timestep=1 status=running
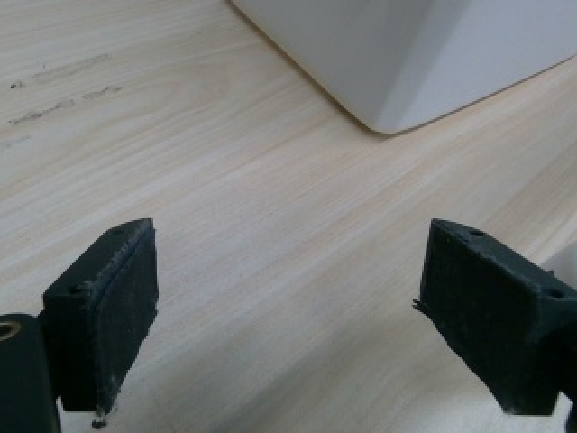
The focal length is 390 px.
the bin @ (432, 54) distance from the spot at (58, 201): 15.4 centimetres.
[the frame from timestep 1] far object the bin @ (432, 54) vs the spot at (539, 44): The spot at (539, 44).
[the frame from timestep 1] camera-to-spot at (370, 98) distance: 18.0 centimetres.
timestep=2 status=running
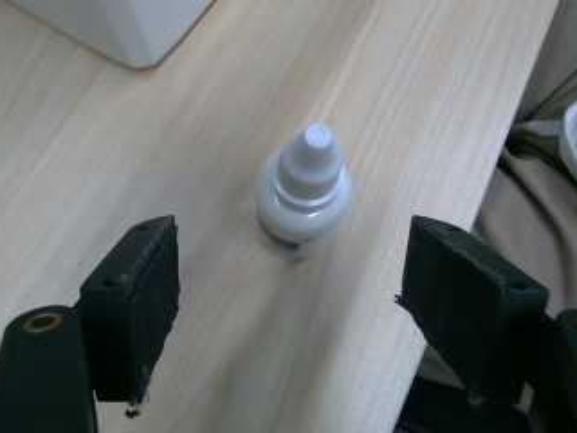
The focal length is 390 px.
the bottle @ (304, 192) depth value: 11.0 centimetres.
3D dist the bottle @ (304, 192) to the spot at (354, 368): 8.7 centimetres.
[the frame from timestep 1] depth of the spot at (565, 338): 7.1 centimetres.
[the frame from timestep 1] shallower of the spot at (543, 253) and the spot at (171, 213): The spot at (171, 213).
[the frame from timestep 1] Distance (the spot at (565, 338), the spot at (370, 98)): 13.2 centimetres.
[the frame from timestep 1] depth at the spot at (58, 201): 14.3 centimetres.
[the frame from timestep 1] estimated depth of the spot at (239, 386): 11.9 centimetres.
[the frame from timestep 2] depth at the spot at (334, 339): 16.2 centimetres.
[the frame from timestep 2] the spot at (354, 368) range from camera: 16.0 centimetres.
